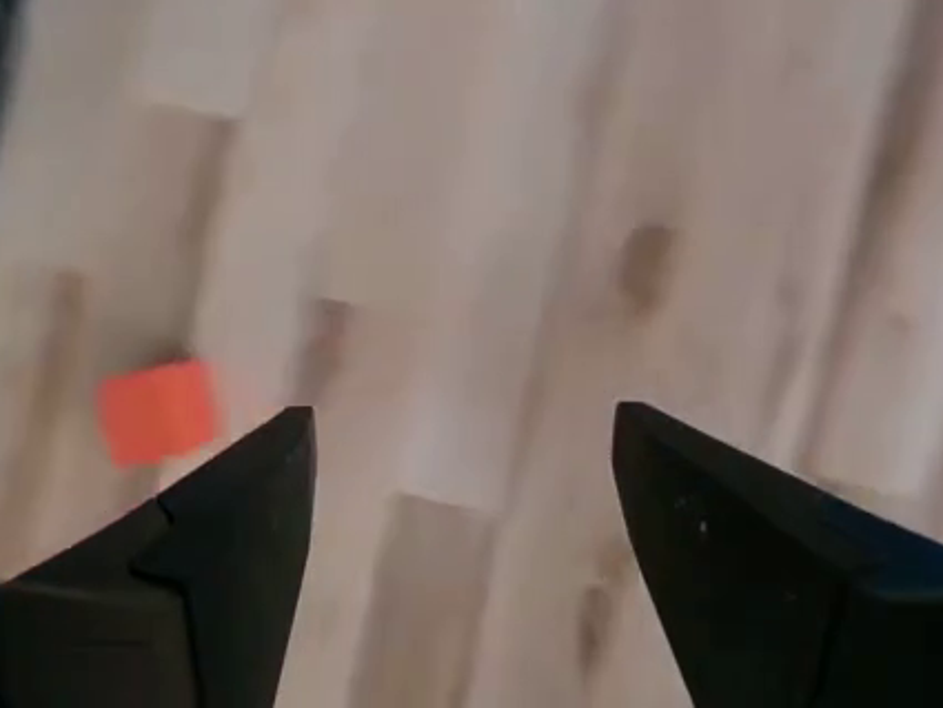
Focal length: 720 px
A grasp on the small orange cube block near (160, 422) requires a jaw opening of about 4 cm.
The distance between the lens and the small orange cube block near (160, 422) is 24 cm.
